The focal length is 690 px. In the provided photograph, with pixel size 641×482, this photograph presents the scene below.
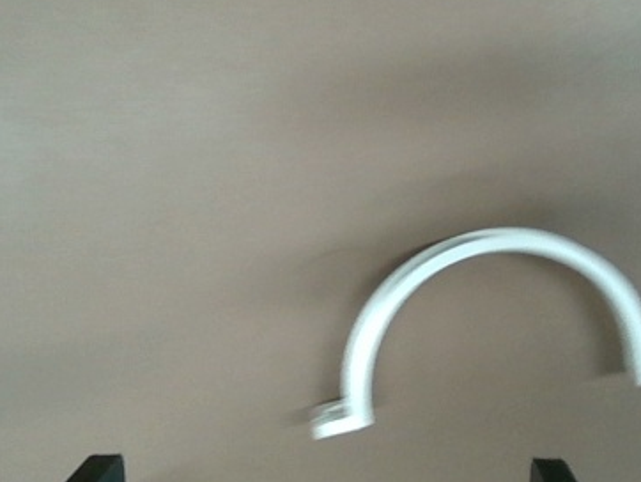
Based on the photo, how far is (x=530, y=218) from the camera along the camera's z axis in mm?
359

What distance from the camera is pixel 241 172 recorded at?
0.354 meters

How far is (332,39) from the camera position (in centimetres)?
34.0

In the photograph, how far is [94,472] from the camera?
0.473 feet

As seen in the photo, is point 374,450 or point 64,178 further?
point 374,450

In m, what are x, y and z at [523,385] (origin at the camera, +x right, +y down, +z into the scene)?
(0.114, 0.081, 0.377)

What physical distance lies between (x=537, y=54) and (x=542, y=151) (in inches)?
1.96

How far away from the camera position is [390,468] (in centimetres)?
38.7

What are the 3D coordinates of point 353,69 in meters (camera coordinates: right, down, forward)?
(0.017, -0.086, 0.343)

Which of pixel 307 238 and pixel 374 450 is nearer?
pixel 307 238

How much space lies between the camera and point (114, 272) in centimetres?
36.3

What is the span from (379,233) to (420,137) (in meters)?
0.054

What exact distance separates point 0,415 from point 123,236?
0.120m

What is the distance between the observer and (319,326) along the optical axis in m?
0.370

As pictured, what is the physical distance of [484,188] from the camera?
0.355 meters

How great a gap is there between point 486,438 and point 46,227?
0.262 metres
